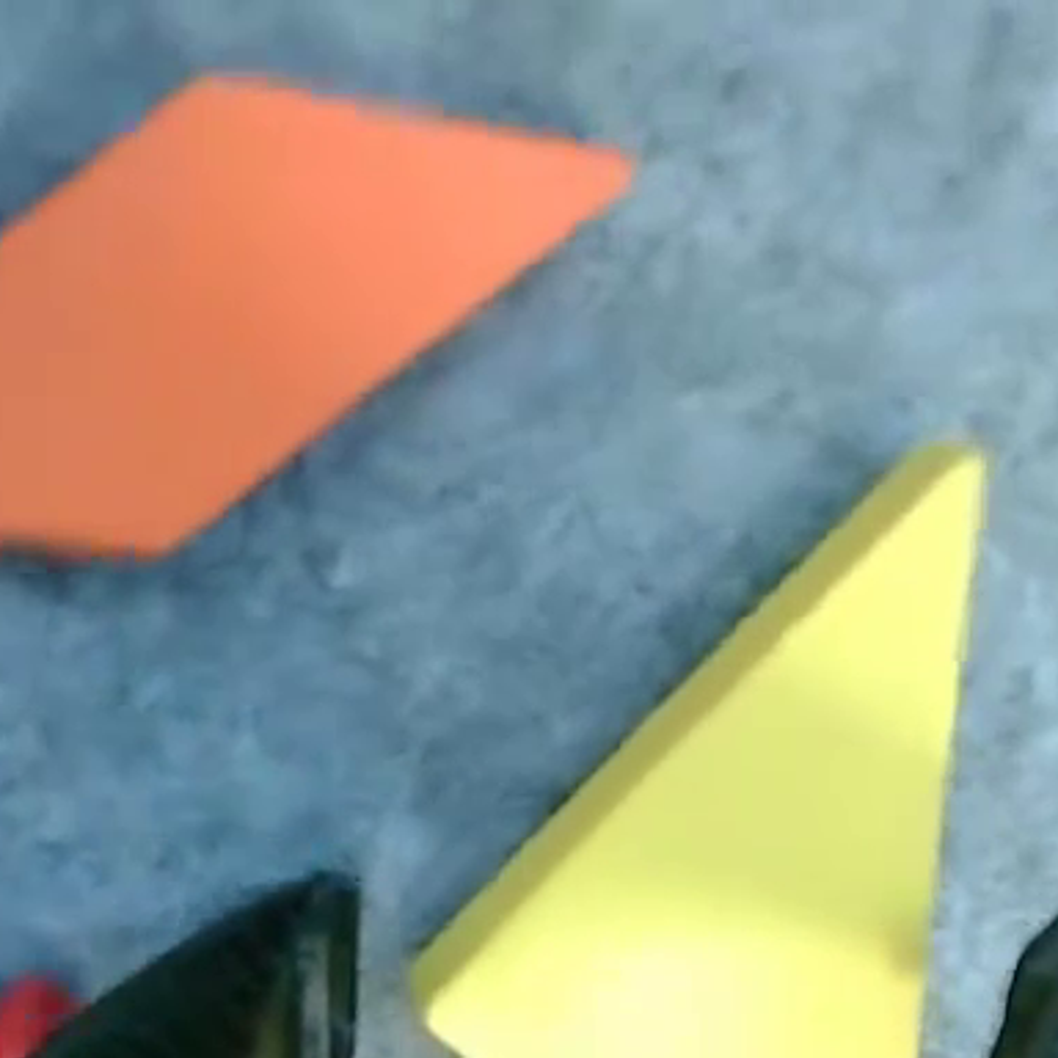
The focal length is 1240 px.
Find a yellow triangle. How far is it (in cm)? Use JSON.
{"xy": [775, 910], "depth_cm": 11.5}
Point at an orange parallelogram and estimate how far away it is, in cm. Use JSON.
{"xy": [166, 318], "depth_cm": 9.6}
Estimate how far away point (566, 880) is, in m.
0.11
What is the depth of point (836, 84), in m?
0.11
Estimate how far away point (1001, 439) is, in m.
0.12
